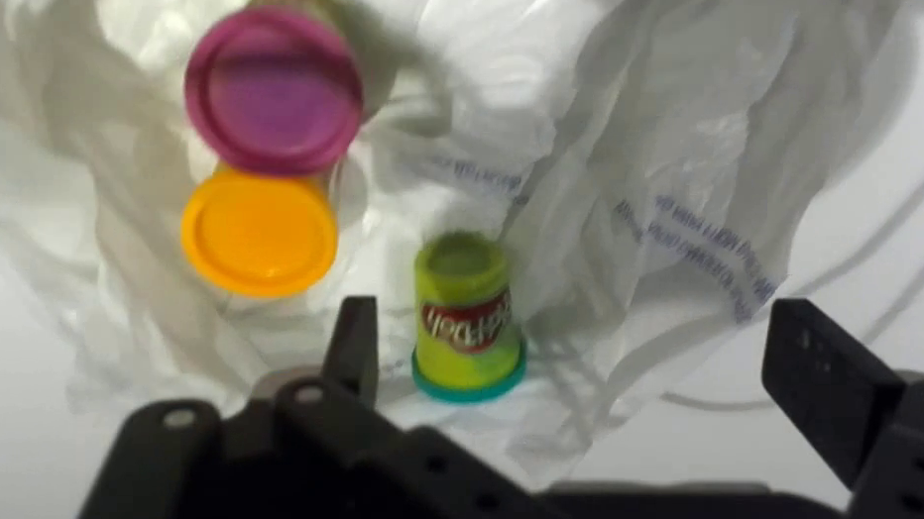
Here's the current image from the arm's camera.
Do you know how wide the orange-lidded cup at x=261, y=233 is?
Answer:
Approximately 0.050 m
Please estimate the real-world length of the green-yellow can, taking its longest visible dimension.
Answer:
Approximately 0.072 m
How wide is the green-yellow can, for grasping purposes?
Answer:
Approximately 0.040 m
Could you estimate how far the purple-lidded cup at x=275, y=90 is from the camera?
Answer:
Approximately 0.211 m
